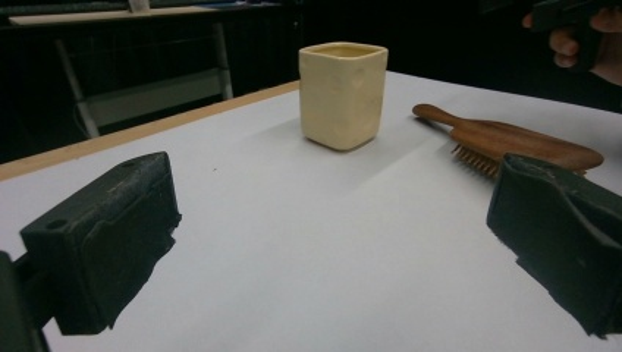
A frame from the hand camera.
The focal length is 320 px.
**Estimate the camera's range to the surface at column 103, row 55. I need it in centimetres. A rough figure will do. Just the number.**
168

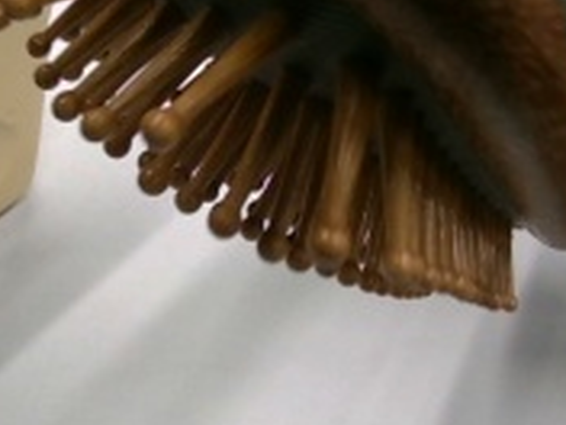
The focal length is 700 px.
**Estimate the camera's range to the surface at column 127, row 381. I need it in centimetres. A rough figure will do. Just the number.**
25

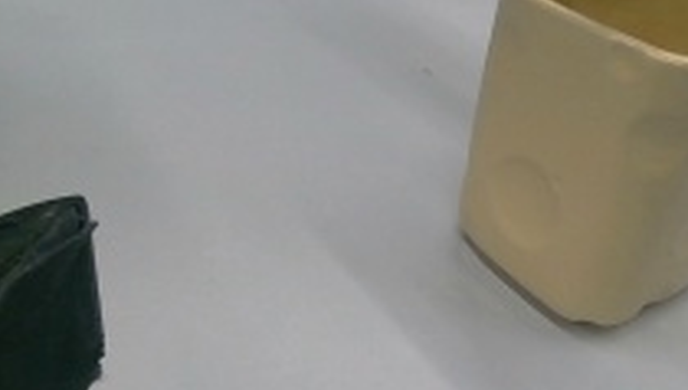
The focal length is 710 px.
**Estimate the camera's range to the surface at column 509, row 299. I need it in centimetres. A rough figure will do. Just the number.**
27

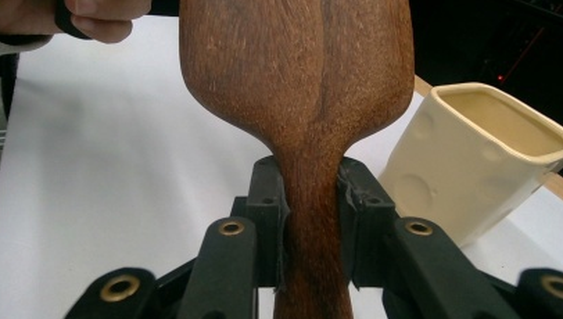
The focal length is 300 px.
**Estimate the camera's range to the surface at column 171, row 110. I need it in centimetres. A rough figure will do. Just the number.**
31

